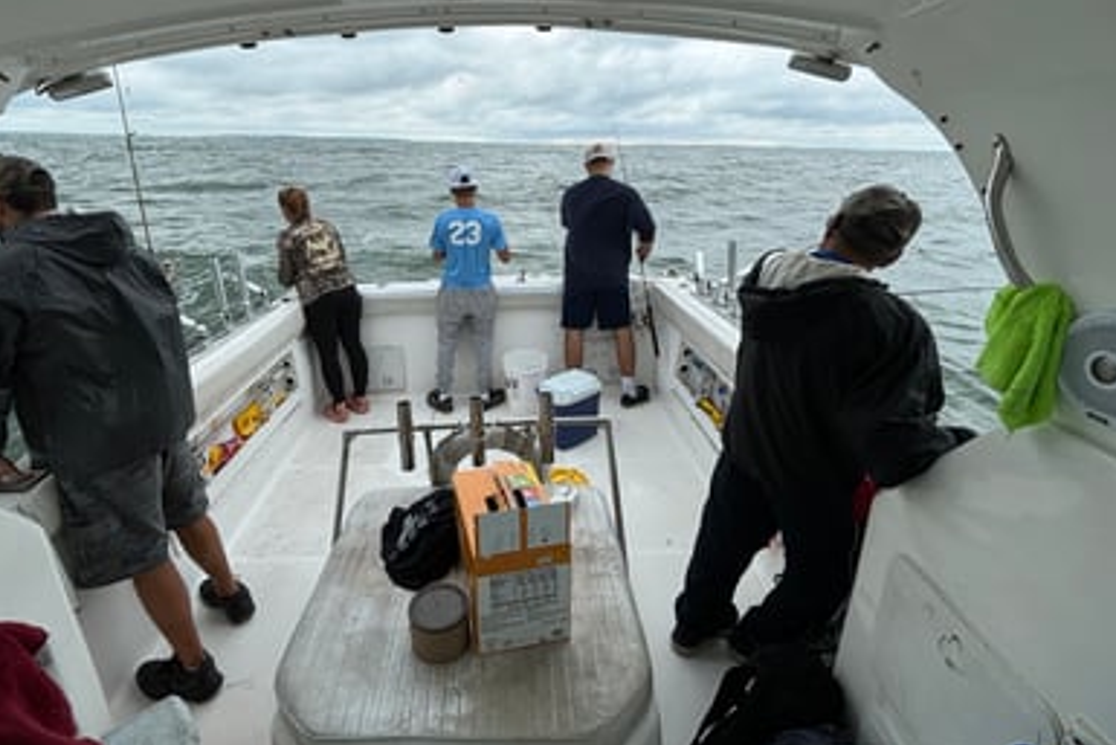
(1) Give your best guess for how wide the black shoe located at column 178, row 679 is. [centimetres] No need to be exact.
Solution: 11 cm
(2) Can you estimate how long the black shoe located at column 178, row 679 is? [centimetres] No need to be exact.
Solution: 27 cm
(3) Say which is nearer to the lens: the gray cap located at column 4, row 178 or the green towel located at column 1024, row 349.
Solution: The green towel
(4) Between the fishing rod located at column 642, row 271 and the black shoe located at column 178, row 679, which is further from where the shot was taken?
Solution: The fishing rod
